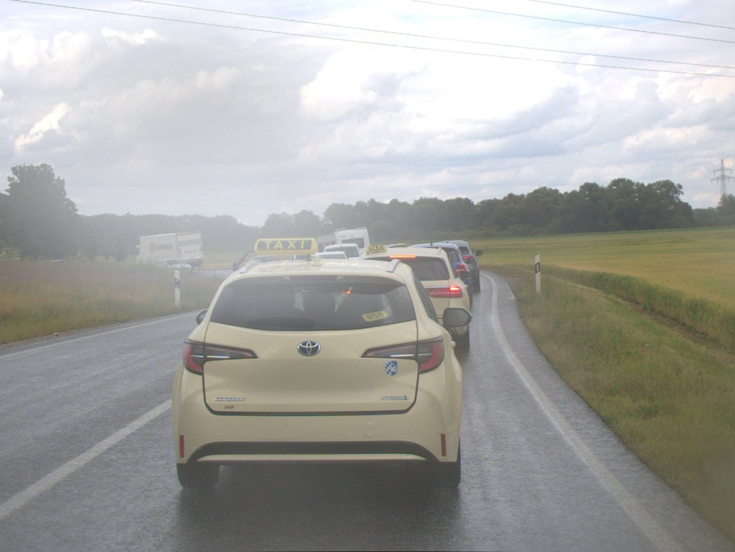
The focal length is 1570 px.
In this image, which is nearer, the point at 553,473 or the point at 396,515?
the point at 396,515

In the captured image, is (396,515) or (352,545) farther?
(396,515)

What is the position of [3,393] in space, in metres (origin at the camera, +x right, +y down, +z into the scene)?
(-3.91, 1.25, 16.91)

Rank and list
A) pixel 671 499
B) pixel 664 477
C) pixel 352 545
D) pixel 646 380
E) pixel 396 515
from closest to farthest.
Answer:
pixel 352 545 < pixel 396 515 < pixel 671 499 < pixel 664 477 < pixel 646 380

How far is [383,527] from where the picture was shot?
8.67 metres

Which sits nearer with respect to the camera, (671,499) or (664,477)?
(671,499)

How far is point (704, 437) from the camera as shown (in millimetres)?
12179

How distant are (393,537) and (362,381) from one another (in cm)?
87

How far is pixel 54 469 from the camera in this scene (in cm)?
1103

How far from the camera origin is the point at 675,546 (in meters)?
8.22

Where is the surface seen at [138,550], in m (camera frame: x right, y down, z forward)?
(-1.17, 1.39, 8.05)

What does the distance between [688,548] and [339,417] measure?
78.8 inches

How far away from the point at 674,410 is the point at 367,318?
4554 mm

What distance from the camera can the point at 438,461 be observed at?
8.78 meters

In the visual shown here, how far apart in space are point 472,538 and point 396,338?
1190mm

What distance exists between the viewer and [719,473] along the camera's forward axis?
10550 mm

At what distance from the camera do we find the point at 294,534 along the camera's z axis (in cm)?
853

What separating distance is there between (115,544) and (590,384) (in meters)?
9.76

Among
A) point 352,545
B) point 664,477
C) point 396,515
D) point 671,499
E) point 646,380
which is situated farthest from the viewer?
point 646,380

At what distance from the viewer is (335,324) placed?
953 cm

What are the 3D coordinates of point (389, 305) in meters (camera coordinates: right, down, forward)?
(0.13, 0.17, 9.43)

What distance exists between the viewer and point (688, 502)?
9.48 metres

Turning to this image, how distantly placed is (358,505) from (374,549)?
907 millimetres
